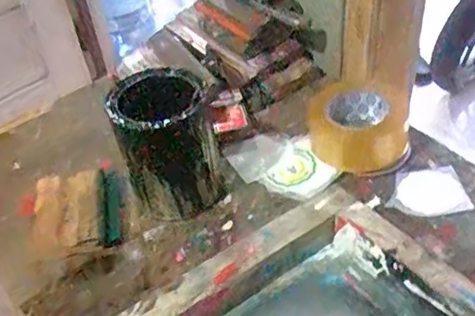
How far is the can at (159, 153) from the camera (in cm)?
66.6
